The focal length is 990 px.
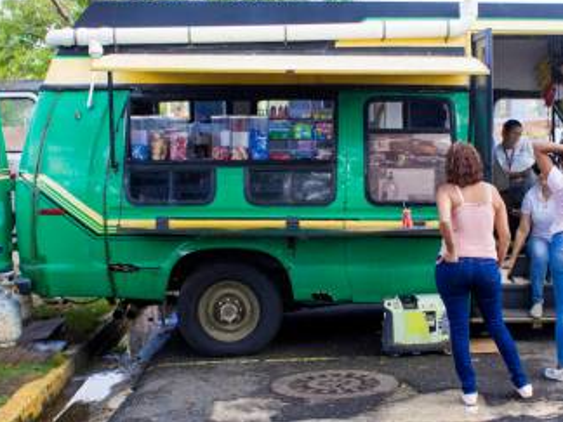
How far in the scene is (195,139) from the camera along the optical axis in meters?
8.06

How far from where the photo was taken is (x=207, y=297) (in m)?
8.20

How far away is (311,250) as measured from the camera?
801cm

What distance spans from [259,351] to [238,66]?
94.9 inches

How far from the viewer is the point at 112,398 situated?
7.46 m

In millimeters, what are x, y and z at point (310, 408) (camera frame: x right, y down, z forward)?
(194, 1322, 6642)

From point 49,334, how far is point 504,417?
4.15 metres

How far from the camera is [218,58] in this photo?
25.1ft

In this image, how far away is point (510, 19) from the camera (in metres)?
7.93

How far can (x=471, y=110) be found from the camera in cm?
786

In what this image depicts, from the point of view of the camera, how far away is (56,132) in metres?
8.05

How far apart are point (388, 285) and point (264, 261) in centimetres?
103

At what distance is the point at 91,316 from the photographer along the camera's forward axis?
9.77 metres

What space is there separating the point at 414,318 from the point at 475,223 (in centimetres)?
181

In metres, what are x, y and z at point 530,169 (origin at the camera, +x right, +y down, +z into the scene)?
(2.30, -0.38, 8.96)

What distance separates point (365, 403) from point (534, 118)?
13.7ft

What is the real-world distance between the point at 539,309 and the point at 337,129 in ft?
7.21

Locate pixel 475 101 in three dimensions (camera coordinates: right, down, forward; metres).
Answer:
(1.56, -0.88, 7.85)
